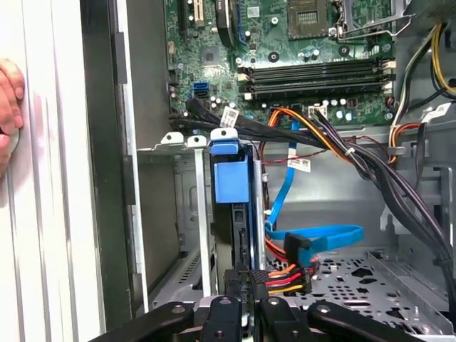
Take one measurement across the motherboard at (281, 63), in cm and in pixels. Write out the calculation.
Physical span ≈ 24.3 cm
Edges: (168, 63), (395, 63)
Apparent span = 395 - 168 = 227 px
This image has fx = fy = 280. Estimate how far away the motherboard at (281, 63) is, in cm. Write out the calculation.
Depth = focal length × physical span / apparent span = 280 × 24.3 / 227 = 30.0 cm
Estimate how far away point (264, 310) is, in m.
0.11
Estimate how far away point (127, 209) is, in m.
0.18
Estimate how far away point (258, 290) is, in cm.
13.2
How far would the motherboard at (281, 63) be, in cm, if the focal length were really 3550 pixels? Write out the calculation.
Depth = focal length × physical span / apparent span = 3550 × 24.3 / 227 = 380.0 cm
